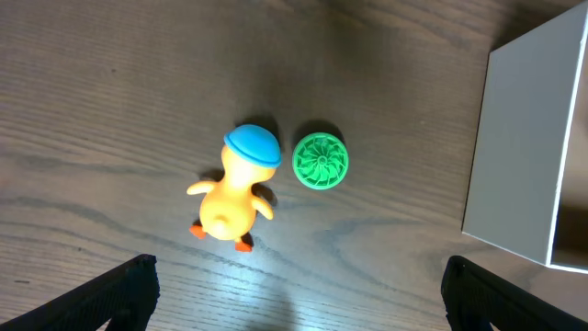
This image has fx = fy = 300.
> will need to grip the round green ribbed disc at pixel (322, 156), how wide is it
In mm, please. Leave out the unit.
51
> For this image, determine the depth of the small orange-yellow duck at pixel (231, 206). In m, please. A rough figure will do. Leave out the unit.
0.25
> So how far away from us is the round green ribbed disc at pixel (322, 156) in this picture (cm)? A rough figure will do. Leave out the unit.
27
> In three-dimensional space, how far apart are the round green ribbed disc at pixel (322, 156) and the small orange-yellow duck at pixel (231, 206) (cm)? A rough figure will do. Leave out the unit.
9
